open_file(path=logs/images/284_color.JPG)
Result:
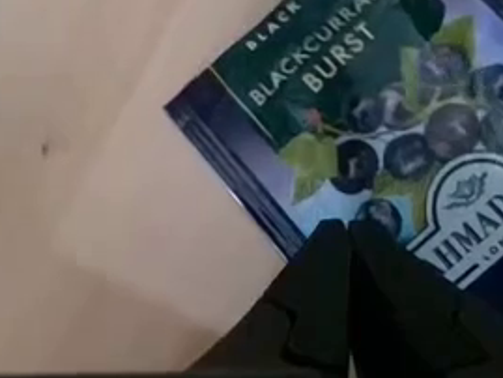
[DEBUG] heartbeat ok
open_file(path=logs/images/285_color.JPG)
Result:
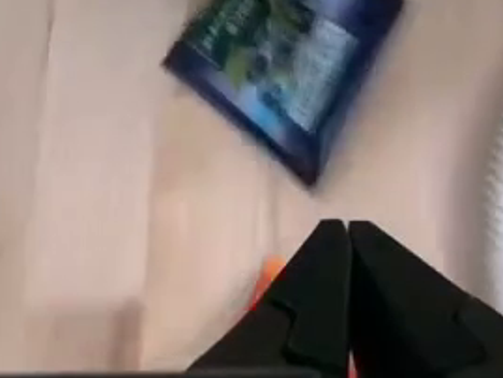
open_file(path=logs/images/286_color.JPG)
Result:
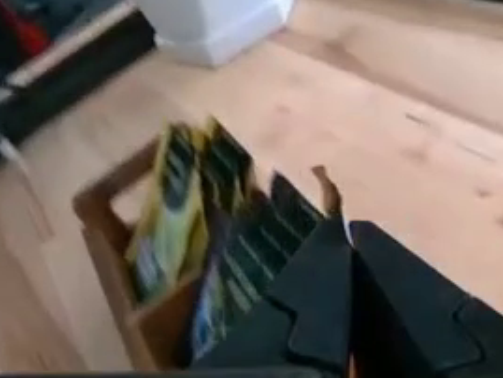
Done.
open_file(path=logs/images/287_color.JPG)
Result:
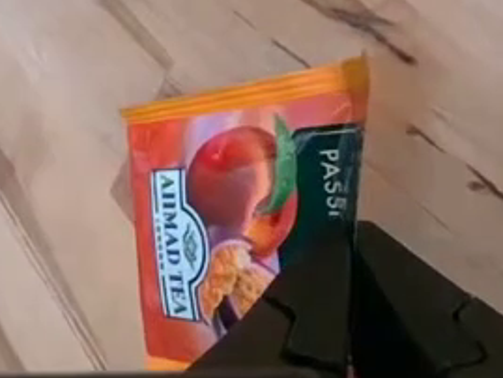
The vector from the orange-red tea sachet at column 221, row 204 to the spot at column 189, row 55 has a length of 3 centimeters.
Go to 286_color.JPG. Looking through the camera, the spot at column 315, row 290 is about 8 centimeters away.
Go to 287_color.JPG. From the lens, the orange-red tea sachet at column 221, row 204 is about 12 centimeters away.
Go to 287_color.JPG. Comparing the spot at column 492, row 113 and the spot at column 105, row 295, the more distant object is the spot at column 105, row 295.
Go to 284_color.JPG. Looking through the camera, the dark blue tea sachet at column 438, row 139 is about 11 centimeters away.
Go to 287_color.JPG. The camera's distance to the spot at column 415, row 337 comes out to 7 centimeters.
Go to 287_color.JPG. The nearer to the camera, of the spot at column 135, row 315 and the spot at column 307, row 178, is the spot at column 307, row 178.
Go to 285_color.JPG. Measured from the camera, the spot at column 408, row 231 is 18 centimeters away.
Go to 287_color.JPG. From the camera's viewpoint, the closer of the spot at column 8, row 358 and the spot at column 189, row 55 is the spot at column 189, row 55.
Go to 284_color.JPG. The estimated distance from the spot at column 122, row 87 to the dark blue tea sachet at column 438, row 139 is 6 centimeters.
